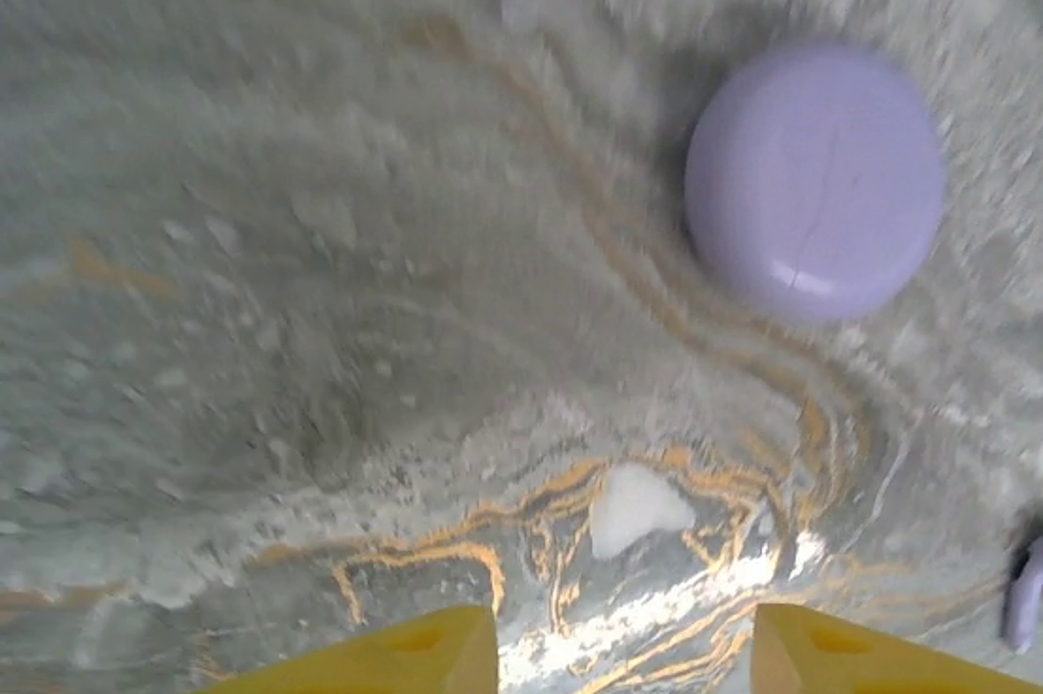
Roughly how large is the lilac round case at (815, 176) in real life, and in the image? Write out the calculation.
True span ≈ 4.7 cm
Edges: (815, 46), (815, 321)
Apparent span = 321 - 46 = 275 px
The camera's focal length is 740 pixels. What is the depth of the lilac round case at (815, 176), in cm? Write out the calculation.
Depth = focal length * true span / apparent span = 740 * 4.7 / 275 = 12.6 cm
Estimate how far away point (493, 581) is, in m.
0.14
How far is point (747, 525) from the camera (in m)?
0.15
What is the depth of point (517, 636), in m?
0.14
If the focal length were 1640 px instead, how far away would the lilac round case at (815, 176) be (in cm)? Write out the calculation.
Depth = focal length * true span / apparent span = 1640 * 4.7 / 275 = 28.0 cm
